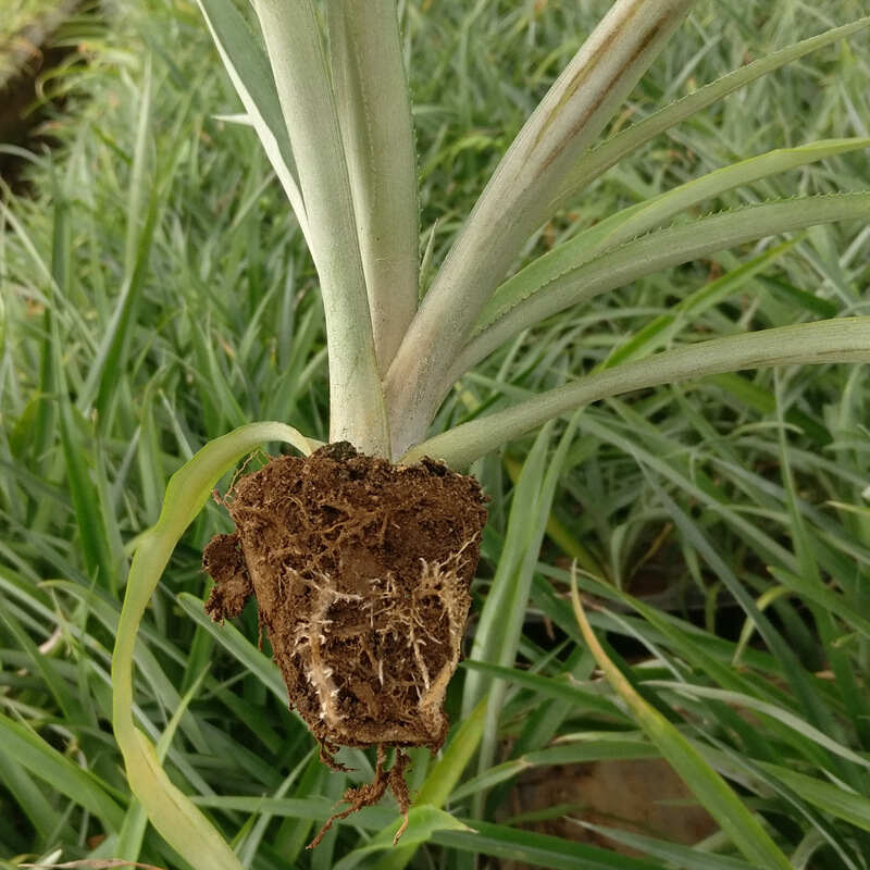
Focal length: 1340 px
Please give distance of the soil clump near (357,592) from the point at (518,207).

8.0 centimetres.

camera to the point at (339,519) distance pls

24.0 centimetres.

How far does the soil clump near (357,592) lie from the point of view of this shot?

23.9 centimetres.

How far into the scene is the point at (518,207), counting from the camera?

25.9 centimetres.

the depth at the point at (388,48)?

25.5 centimetres.

